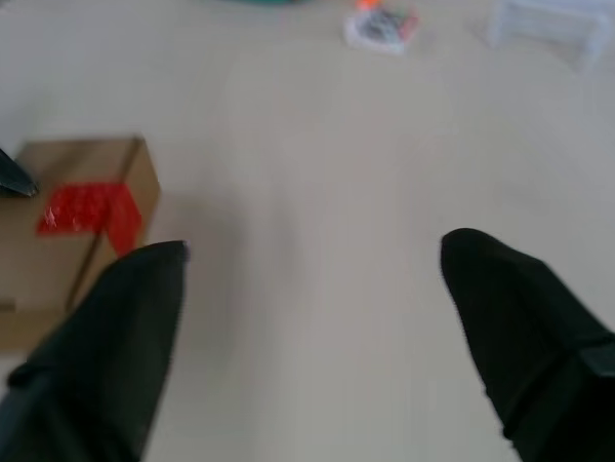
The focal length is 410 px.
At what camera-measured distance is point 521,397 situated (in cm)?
6.9

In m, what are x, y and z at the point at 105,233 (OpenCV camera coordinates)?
(-0.125, 0.002, 0.247)

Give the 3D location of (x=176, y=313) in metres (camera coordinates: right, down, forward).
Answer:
(-0.030, 0.019, 0.091)

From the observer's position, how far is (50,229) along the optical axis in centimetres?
24.6

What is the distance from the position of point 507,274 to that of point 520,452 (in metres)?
0.031

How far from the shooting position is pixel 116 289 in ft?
0.229

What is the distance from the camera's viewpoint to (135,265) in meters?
0.078

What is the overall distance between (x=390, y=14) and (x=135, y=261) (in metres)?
0.584

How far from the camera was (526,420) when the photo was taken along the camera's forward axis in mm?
69

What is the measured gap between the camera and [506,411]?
0.073 meters

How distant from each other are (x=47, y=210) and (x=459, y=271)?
0.260 m

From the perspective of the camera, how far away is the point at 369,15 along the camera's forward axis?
558mm

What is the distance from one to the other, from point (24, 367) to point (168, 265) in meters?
0.033

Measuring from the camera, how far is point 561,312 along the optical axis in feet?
0.212

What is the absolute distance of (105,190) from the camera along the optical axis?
0.874 feet

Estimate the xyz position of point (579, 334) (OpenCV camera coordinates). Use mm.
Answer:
(42, 16, 62)
